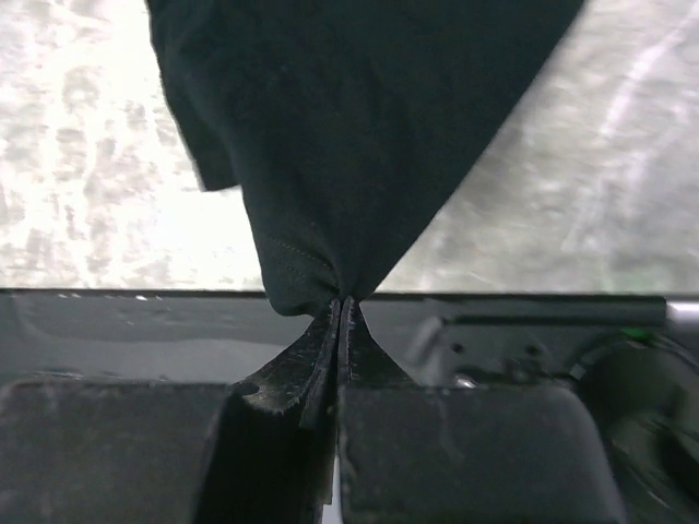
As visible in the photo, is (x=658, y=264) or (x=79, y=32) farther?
(x=79, y=32)

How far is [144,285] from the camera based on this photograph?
0.28 m

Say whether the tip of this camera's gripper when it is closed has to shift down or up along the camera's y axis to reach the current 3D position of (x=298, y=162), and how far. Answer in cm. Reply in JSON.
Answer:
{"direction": "up", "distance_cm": 6.9}

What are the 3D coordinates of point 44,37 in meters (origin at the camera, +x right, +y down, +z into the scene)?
(-0.182, -0.128, 0.246)

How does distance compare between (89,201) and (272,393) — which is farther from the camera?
(89,201)

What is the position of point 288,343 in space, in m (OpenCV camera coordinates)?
(-0.044, 0.053, 0.273)

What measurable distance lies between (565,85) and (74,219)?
0.30 metres

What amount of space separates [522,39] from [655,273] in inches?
5.35

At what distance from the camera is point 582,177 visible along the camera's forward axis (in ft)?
0.70

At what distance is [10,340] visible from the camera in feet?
1.05

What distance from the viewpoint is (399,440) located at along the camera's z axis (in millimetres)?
31

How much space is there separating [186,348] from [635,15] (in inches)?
12.24

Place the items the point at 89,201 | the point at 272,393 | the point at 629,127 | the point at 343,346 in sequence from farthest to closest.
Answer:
the point at 89,201
the point at 629,127
the point at 343,346
the point at 272,393

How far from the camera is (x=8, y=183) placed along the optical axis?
281mm

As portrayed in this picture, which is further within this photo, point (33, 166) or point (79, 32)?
point (33, 166)

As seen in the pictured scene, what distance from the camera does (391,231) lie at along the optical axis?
0.735ft

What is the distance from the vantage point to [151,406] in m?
0.03

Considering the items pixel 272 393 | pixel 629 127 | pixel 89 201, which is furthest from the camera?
pixel 89 201

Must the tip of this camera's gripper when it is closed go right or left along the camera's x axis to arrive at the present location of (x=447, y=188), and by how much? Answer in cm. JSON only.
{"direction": "right", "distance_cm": 5.2}

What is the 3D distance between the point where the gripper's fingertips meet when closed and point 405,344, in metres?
0.12

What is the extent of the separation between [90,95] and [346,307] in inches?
8.72

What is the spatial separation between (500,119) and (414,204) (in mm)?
59

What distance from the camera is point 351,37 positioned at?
0.21 metres

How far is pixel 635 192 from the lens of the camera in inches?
8.28

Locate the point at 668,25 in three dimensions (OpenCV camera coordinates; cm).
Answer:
(13.7, -10.3, 18.8)

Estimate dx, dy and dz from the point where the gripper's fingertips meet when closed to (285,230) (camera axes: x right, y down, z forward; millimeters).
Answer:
(-32, -33, 70)

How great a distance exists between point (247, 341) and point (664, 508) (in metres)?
0.23
